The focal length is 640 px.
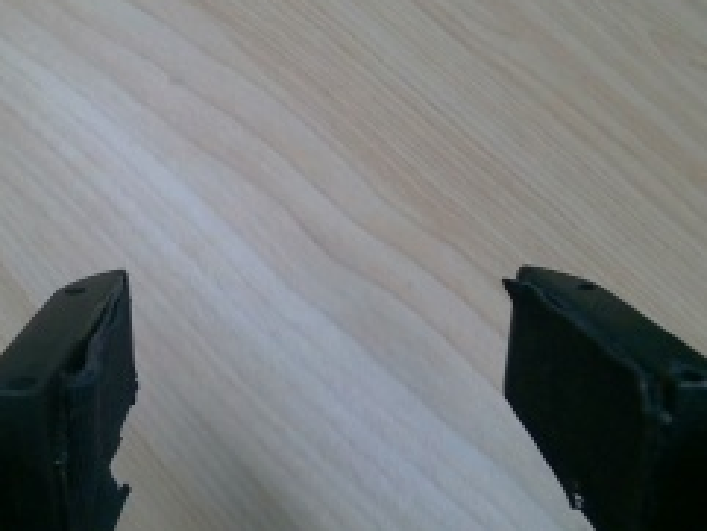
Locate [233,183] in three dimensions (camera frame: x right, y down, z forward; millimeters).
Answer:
(-34, -23, 177)

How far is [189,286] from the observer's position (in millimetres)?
159

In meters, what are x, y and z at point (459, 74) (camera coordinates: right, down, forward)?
(0.036, -0.066, 0.228)

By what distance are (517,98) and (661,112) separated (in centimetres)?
6.2

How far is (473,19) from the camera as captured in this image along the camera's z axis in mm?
246

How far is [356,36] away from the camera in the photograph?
22.1 centimetres

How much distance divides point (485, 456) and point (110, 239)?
0.111 m

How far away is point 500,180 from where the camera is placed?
0.696 feet

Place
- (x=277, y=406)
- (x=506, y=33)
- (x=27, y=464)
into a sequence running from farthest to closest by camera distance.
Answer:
(x=506, y=33), (x=277, y=406), (x=27, y=464)

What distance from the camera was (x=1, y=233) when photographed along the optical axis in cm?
14.7

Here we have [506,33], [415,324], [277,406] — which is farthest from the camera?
[506,33]

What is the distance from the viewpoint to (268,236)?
0.570 feet

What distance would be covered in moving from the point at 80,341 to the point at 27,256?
8.7 centimetres

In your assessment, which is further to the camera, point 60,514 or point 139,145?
point 139,145

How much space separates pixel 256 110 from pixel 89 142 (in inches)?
2.01

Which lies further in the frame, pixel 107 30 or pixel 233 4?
pixel 233 4

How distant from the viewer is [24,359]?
0.226ft

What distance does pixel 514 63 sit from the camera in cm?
24.1

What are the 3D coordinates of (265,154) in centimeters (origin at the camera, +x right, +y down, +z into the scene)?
(-2.6, -3.3, 18.6)

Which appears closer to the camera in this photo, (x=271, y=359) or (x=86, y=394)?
(x=86, y=394)

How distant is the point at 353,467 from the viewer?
154 mm

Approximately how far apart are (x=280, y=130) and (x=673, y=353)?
13.9cm
